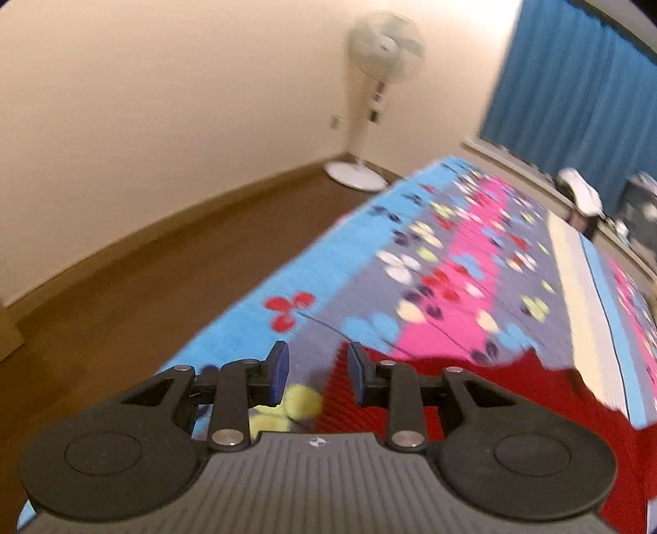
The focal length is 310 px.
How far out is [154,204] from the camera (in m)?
0.99

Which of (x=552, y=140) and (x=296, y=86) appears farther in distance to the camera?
(x=552, y=140)

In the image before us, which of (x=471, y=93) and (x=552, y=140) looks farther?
(x=552, y=140)

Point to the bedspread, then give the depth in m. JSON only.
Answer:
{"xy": [431, 263], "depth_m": 0.479}

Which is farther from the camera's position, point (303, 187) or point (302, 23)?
point (303, 187)

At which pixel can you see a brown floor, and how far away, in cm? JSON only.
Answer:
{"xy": [143, 279], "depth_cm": 92.3}

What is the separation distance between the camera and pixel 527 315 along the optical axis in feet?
1.45

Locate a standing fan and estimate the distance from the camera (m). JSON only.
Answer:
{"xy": [384, 54], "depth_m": 1.294}

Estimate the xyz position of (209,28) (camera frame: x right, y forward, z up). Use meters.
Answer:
(-0.373, 0.718, 0.823)

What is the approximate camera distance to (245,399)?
0.08 meters

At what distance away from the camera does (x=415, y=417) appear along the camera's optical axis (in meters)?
0.07

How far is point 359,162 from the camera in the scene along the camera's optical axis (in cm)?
190.6

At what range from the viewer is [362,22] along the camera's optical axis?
1218 millimetres

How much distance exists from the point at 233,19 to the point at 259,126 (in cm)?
53.4

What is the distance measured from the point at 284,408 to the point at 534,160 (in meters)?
2.54

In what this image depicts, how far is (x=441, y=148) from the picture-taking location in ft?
5.59

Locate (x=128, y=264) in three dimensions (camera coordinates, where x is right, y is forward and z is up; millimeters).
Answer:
(-691, 943, 39)

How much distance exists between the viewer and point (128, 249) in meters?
0.97

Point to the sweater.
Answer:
[534,394]

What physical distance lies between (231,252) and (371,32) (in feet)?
4.42

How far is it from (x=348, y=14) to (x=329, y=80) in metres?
0.43

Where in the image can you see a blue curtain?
(575, 90)
